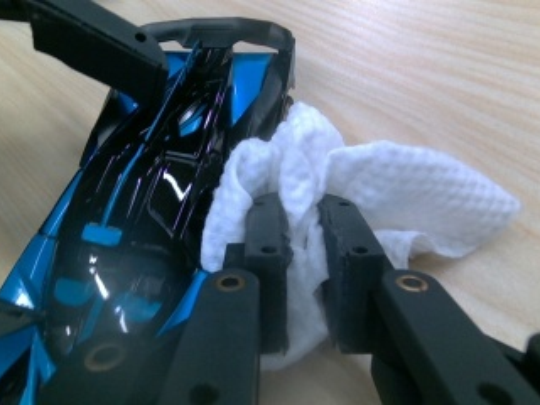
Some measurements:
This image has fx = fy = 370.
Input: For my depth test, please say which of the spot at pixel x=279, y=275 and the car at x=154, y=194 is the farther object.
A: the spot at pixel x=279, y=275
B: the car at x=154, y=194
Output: B
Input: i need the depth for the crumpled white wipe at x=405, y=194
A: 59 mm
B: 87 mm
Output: B
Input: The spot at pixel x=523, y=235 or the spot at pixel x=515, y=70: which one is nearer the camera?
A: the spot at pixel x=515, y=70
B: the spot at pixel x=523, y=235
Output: B
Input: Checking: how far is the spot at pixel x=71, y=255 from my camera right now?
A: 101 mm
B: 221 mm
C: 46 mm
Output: A
